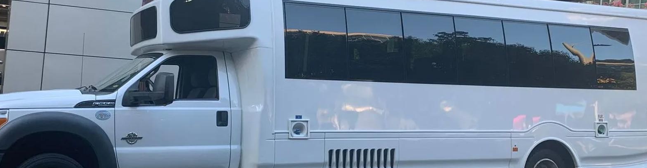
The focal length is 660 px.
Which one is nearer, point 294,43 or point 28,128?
point 28,128

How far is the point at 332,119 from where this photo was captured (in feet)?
24.0

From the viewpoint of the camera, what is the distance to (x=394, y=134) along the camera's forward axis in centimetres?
760

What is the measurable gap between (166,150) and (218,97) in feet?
2.62

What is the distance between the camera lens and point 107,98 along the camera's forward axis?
6.53 meters

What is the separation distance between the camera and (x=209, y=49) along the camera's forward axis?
724 centimetres

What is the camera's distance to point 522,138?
27.3 feet

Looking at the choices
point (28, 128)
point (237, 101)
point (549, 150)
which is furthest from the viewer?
point (549, 150)

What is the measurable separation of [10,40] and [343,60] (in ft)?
23.8

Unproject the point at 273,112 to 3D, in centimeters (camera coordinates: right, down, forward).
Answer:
(-53, 30, 699)

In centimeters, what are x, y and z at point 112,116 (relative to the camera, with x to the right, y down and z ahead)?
(-209, 32, 651)

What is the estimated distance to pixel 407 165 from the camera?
25.3ft

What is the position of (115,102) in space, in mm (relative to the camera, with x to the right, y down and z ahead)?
(-2066, 189, 6545)

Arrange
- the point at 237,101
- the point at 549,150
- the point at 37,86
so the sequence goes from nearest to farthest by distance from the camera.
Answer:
the point at 237,101, the point at 549,150, the point at 37,86

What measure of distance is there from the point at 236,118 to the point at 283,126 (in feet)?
1.70

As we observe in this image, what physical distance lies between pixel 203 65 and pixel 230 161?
109cm

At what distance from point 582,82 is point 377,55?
3.03m

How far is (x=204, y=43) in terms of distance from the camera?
7.00 m

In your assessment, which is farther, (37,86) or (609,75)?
(37,86)

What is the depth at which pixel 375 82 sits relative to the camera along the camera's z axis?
7514mm

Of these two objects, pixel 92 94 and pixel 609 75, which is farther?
pixel 609 75

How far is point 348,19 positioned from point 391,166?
1.77 m

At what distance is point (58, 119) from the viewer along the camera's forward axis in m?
6.17
